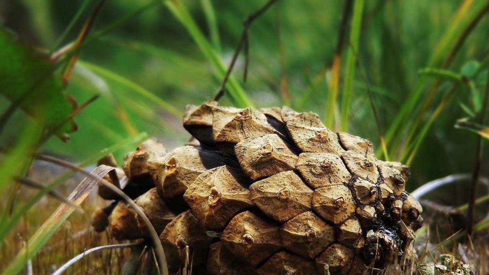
> Give me the range from the camera to the pine cone at <265, 199>.
a. 21.5 cm
b. 11.3 cm
b
> The green grass blade at <41, 237> is how far from the camera?
a. 3.4 cm
b. 20.4 cm
c. 6.2 cm
d. 11.3 cm
d
